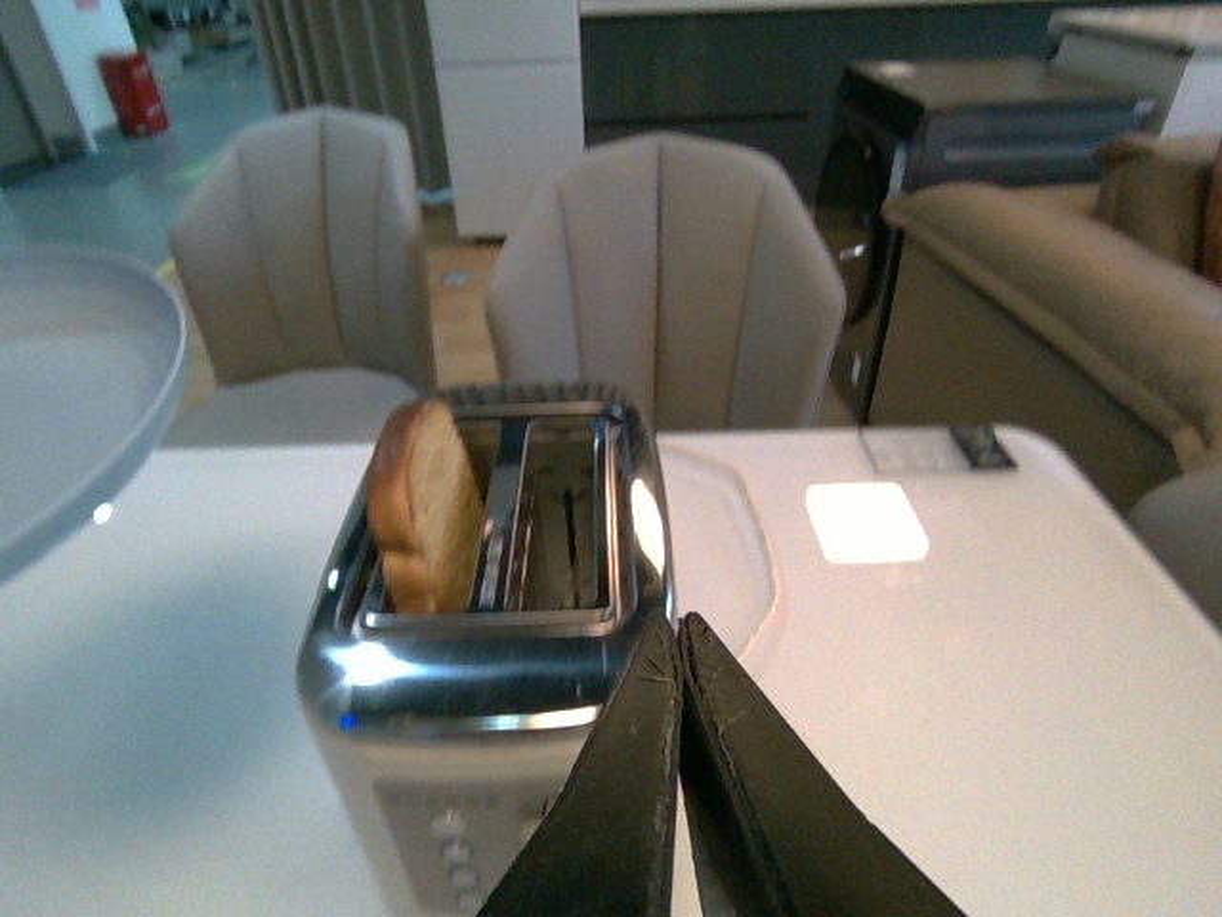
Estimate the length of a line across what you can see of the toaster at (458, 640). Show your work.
Physical size ≈ 24.6 cm
Edges: (347, 808), (621, 396)
Apparent size = √((621 - 347)² + (808 - 396)²) = 495 px
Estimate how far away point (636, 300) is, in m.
1.109
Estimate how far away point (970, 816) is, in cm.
43.3
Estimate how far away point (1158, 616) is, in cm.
55.5
